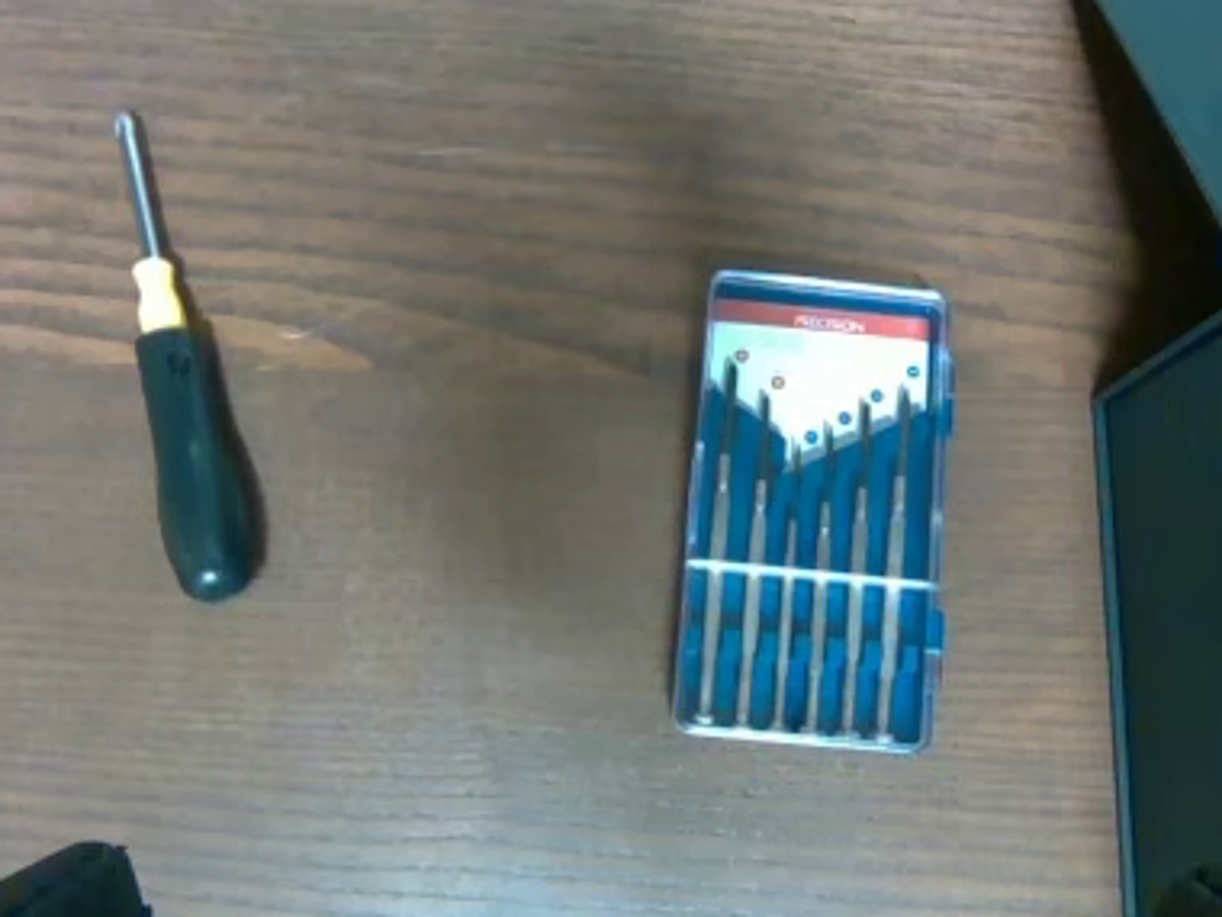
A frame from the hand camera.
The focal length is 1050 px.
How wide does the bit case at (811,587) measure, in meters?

About 0.071 meters

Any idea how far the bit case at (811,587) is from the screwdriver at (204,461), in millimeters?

About 169 millimeters

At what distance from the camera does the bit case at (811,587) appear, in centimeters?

About 29.1 centimeters

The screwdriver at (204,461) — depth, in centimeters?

About 28.0 centimeters

